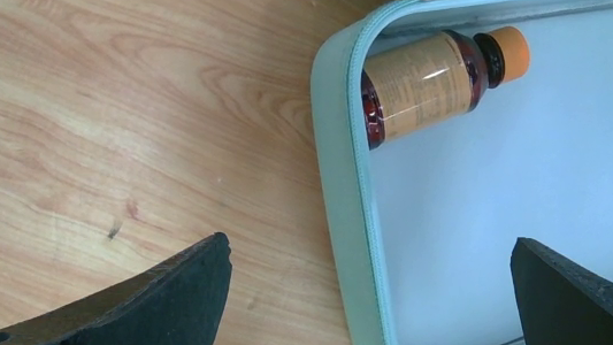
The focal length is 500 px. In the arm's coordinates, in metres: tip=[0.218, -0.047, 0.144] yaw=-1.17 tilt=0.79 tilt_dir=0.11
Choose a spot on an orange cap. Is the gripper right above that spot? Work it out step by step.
Orange cap: pixel (510, 38)
Spot straight below the gripper: (300, 187)
Gap right in the image ≈ 0.102 m
Gap up in the image ≈ 0.081 m
Image right, in the arm's axes = (cos(yaw), sin(yaw)) = (cos(-1.17), sin(-1.17)) = (0.390, -0.921)
Image up, in the arm's axes = (-sin(yaw), cos(yaw)) = (0.921, 0.390)
Move = gap right × image right + gap up × image up = 0.102 × (0.390, -0.921) + 0.081 × (0.921, 0.390) = (0.114, -0.062) m
New position = tip + move = (0.218, -0.047) + (0.114, -0.062) = (0.332, -0.109) m
Length of the move = √(0.114² + (-0.062)²) = 0.130 m
Lined up (within 0.02 m)? 0.130 ≥ 0.02, so no
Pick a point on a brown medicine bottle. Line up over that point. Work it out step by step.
Brown medicine bottle: pixel (428, 78)
Spot straight below the gripper: (300, 187)
Gap right in the image ≈ 0.051 m
Gap up in the image ≈ 0.057 m
Image right, in the arm's axes = (cos(yaw), sin(yaw)) = (cos(-1.17), sin(-1.17)) = (0.390, -0.921)
Image up, in the arm's axes = (-sin(yaw), cos(yaw)) = (0.921, 0.390)
Move = gap right × image right + gap up × image up = 0.051 × (0.390, -0.921) + 0.057 × (0.921, 0.390) = (0.072, -0.025) m
New position = tip + move = (0.218, -0.047) + (0.072, -0.025) = (0.290, -0.072) m
Length of the move = √(0.072² + (-0.025)²) = 0.076 m
Lined up already (within 0.02 m)? 0.076 ≥ 0.02, so no
